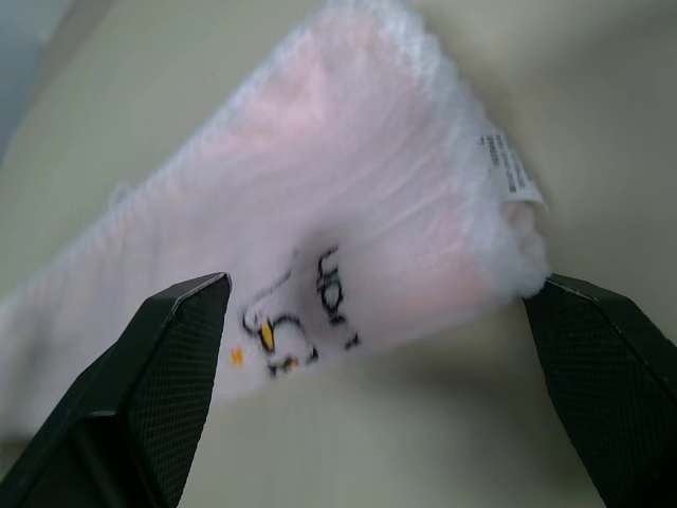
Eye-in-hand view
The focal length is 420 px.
**Question:** Which has the larger depth value, point <354, 402> or point <529, 228>?
**Answer:** point <354, 402>

**Question:** how far away is point <236, 124> from the camera in this shot
Roughly is fine.
**Answer:** roughly 163 millimetres

**Question:** How far is point <426, 384> from me, looking through this camera? Roughly is fine.
**Answer:** roughly 98 millimetres

**Question:** Which is the far one, point <571, 196> or point <313, 376>?
**Answer:** point <313, 376>

**Question:** Please determine how far apart point <313, 376> and point <426, 384> are. Roughly is fine.
**Answer:** roughly 35 millimetres

**Question:** How far apart are point <571, 196> and point <236, 124> in real space, point to point? Roughly is fine.
**Answer:** roughly 123 millimetres

**Question:** What distance separates point <627, 206> from the camera? Roughly is fine.
**Answer:** roughly 82 millimetres

